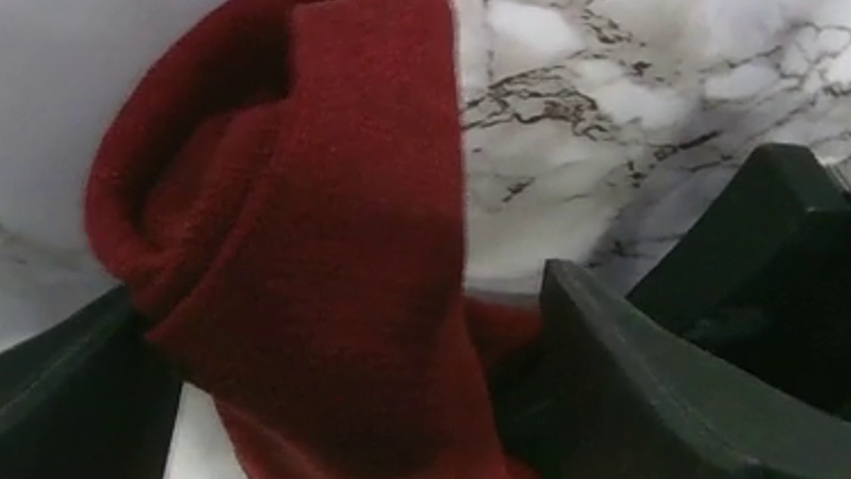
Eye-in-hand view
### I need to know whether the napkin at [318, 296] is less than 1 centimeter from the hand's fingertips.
No

